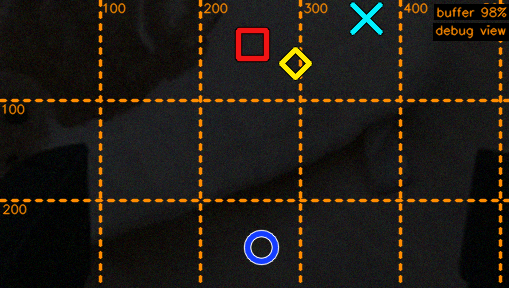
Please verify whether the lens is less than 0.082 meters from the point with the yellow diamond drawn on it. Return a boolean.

False

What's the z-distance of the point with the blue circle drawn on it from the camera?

0.132 meters.

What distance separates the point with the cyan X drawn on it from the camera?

0.150 meters.

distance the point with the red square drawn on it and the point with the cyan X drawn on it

0.028 meters.

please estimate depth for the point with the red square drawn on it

0.149 meters.

